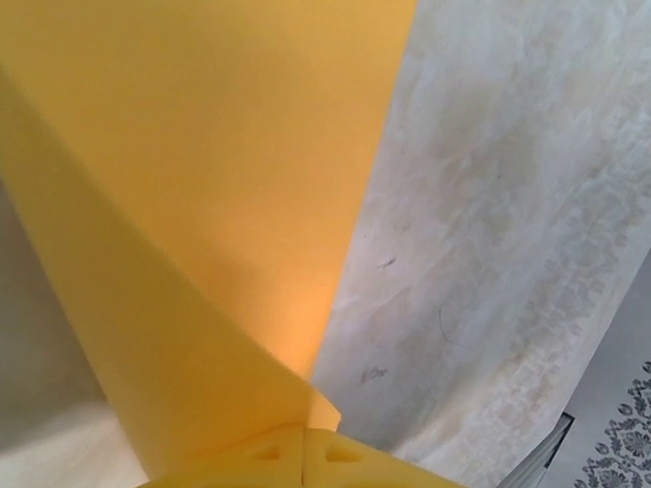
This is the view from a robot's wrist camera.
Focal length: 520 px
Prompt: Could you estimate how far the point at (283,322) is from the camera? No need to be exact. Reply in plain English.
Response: 5 inches.

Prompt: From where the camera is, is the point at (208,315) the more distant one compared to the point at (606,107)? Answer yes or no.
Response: no

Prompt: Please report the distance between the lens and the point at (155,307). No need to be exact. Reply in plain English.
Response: Around 3 inches.

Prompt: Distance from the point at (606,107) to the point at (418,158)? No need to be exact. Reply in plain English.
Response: Best guess: 5 inches.

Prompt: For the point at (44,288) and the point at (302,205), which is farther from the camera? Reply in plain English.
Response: the point at (302,205)

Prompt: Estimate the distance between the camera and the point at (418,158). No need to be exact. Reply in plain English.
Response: 5 inches from the camera.

